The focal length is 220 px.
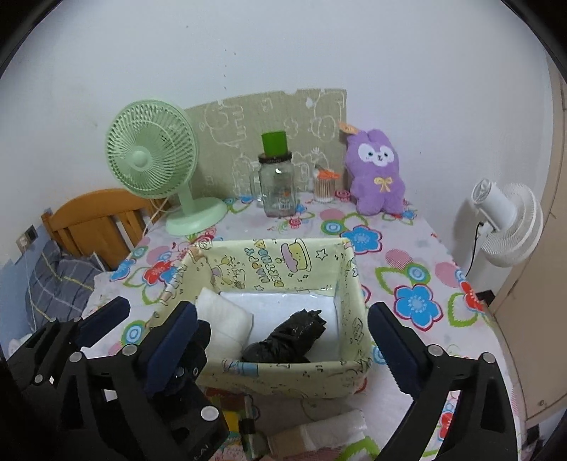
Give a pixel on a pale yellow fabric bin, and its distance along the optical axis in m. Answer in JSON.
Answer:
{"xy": [284, 376], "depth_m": 0.135}

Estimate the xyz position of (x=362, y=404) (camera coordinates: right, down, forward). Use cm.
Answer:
(8.4, 16.8, 17.1)

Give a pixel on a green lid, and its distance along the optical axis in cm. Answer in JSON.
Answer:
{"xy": [274, 143], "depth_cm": 40.5}

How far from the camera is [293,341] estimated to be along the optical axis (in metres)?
0.201

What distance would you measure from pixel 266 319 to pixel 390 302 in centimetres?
17.3

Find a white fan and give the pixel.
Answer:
(507, 223)

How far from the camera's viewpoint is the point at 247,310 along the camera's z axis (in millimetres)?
281

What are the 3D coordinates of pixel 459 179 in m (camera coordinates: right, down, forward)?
(0.589, -0.211, 0.522)

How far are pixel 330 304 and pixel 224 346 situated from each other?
145 millimetres

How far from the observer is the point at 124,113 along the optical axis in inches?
10.77

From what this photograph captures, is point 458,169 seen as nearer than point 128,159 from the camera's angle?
No

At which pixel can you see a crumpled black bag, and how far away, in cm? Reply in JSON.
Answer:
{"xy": [287, 340], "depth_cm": 20.3}

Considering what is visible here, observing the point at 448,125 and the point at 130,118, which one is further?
the point at 448,125

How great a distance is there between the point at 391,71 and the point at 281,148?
1.227 feet

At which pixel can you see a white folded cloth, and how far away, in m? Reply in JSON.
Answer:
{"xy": [227, 326], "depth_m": 0.224}

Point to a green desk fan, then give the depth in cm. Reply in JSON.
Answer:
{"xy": [152, 160], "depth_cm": 33.1}

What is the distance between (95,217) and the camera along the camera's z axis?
0.634 metres

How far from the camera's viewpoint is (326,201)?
20.80 inches

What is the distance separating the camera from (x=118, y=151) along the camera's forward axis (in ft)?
1.038

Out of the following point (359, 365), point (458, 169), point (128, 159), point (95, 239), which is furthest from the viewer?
point (95, 239)

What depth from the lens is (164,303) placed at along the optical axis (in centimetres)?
19.2

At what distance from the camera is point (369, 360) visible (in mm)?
129
